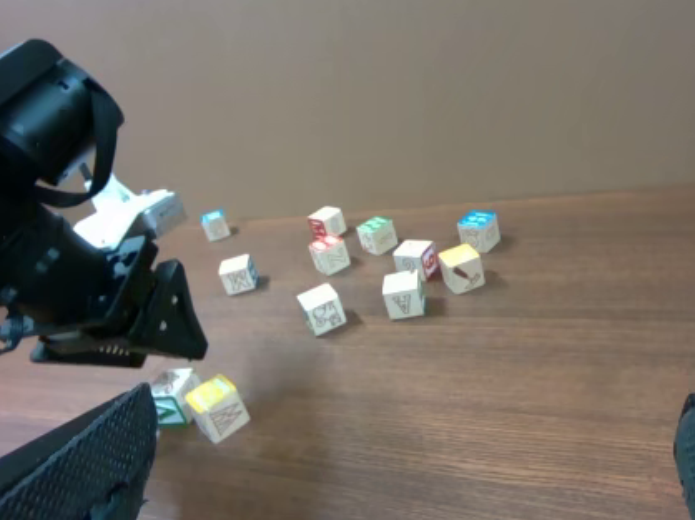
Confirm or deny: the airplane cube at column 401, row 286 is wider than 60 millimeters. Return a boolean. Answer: False
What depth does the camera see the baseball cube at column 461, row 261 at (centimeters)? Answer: About 47.3 centimeters from the camera.
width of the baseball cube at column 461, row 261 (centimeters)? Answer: Just about 3.5 centimeters.
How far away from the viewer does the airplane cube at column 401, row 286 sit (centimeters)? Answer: It's 45.4 centimeters away.
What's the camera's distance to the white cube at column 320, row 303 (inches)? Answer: Close to 18.0 inches.
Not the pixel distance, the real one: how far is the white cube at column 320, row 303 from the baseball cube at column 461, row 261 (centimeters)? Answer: Just about 12.7 centimeters.
